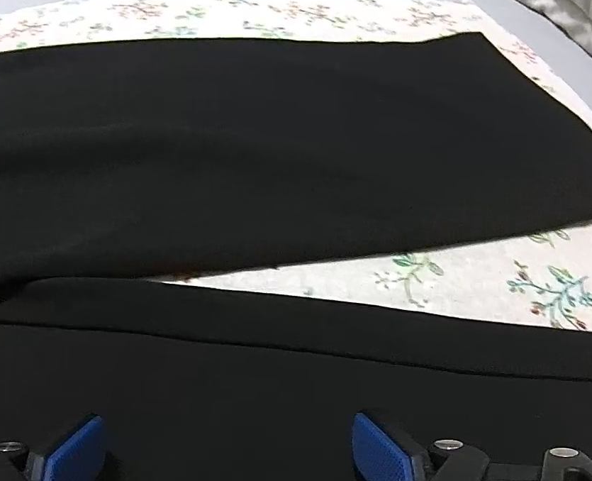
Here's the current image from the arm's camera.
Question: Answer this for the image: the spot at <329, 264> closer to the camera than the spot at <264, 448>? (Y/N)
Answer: N.

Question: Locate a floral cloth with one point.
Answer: <586, 290>

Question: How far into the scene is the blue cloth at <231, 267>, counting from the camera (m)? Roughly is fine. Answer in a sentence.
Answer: I can't spot any blue cloth.

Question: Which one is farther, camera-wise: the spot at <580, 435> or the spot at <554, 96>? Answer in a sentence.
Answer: From the camera's viewpoint, the farther of the spot at <580, 435> and the spot at <554, 96> is the spot at <554, 96>.

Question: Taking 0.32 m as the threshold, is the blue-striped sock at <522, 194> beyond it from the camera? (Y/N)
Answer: I can't tell, because I don't see any blue-striped sock.

